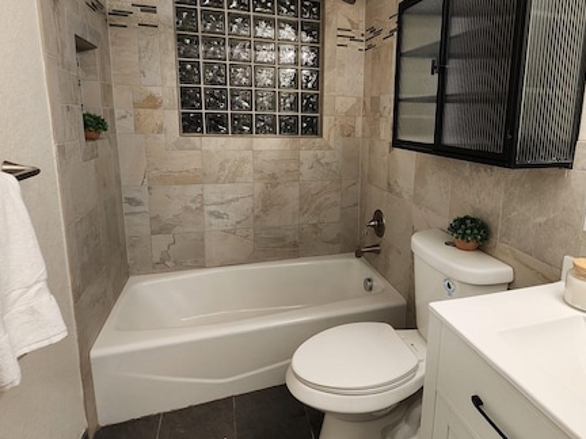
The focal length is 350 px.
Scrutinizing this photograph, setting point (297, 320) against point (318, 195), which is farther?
point (318, 195)

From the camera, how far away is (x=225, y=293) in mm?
2448

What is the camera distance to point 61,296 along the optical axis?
4.81 feet

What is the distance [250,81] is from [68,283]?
1.43 metres

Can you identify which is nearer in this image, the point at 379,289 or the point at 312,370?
the point at 312,370

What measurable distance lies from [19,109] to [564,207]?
1.61m

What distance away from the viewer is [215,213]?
2.36 meters

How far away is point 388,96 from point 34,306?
1.76m

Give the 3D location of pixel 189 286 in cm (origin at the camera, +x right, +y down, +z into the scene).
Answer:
(-61, 39, 238)

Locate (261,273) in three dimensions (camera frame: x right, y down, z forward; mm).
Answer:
(-181, 335, 2441)

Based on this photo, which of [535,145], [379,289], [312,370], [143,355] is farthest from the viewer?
[379,289]

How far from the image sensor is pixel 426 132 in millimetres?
1337

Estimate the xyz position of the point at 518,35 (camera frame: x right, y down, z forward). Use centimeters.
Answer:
(60, -49, 81)

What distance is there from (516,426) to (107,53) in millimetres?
2309

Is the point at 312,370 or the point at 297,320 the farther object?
the point at 297,320

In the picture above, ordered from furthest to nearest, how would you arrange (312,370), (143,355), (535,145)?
(143,355)
(312,370)
(535,145)

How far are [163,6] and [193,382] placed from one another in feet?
6.46

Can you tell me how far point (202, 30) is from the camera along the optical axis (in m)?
2.10

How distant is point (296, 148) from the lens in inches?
91.3

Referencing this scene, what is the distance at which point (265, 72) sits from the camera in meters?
2.22

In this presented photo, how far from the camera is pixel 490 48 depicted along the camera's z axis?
930mm

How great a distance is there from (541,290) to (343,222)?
164 cm

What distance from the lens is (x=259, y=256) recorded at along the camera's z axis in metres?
2.50
